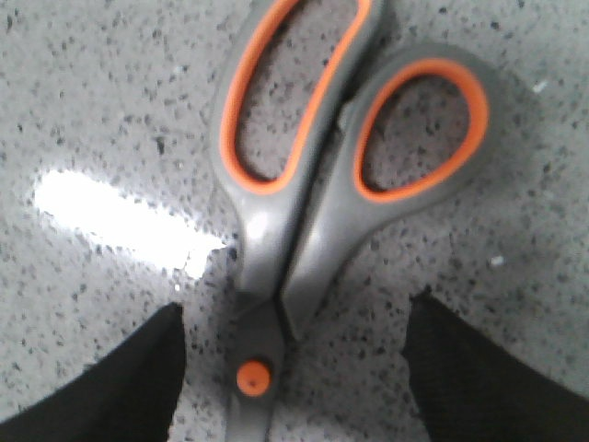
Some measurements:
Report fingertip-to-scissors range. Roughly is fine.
2 cm.
